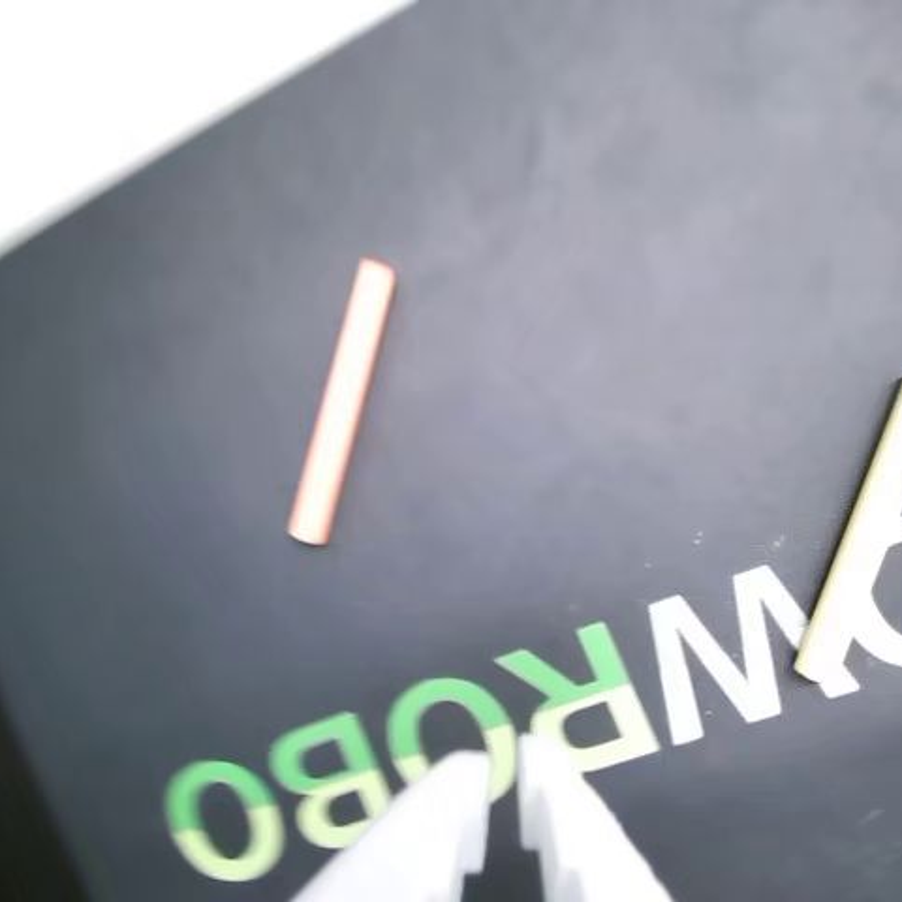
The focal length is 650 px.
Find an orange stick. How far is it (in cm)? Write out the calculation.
Position in the image: (331, 446)
Endpoints: (306, 541), (379, 261)
Size in the image = √((379 − 306)² + (541 − 261)²) = 289 px
Real size ≈ 8.2 cm
Depth = focal length × real size ÷ size in the image = 650 × 8.2 ÷ 289 = 18.4 cm
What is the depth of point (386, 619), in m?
0.20
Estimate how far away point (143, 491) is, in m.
0.21
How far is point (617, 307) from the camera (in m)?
0.17
